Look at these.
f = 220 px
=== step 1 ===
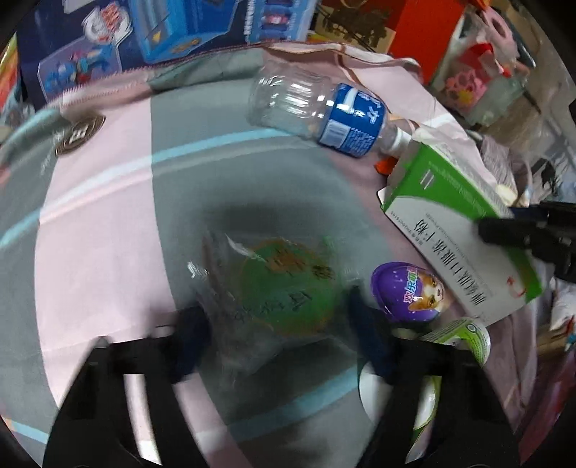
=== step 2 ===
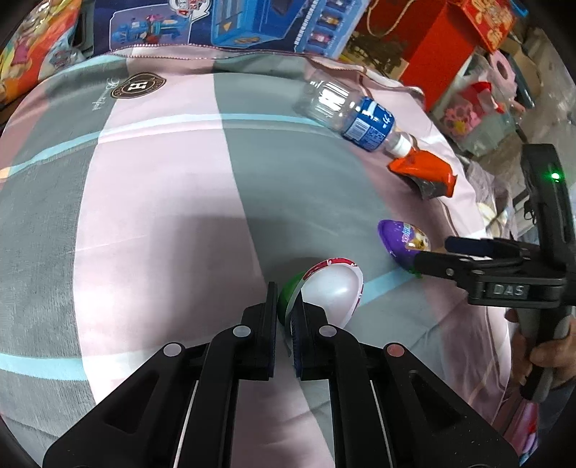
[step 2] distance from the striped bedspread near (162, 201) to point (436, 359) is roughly 0.280 meters
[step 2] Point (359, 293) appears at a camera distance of 0.129 meters.
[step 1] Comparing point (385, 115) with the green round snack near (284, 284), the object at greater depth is point (385, 115).
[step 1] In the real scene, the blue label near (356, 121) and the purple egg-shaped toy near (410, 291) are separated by 0.137 meters, point to point.
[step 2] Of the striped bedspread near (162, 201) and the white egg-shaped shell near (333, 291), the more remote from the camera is the striped bedspread.
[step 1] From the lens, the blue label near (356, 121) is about 0.158 meters away.
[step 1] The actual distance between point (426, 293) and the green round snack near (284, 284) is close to 0.100 meters.
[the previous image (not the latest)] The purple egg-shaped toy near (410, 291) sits 0.125 meters from the camera.
